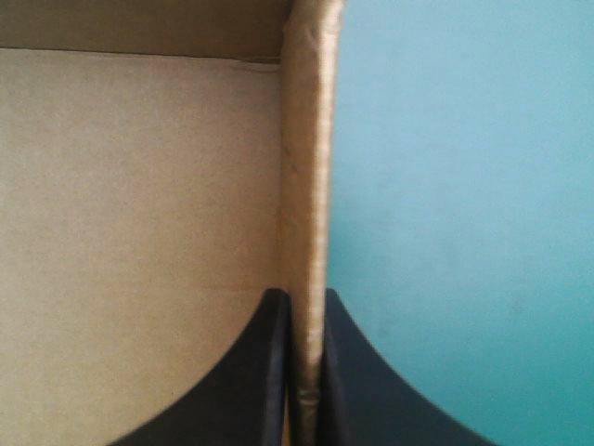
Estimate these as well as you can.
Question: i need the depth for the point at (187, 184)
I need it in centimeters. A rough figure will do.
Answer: 17 cm

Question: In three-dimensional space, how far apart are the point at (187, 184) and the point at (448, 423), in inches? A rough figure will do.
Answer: 5 in

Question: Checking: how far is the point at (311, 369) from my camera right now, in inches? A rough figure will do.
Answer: 4 in

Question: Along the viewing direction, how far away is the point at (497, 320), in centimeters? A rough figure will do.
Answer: 20 cm

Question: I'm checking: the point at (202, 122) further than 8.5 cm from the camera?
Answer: yep

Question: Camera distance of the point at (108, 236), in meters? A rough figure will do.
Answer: 0.17 m

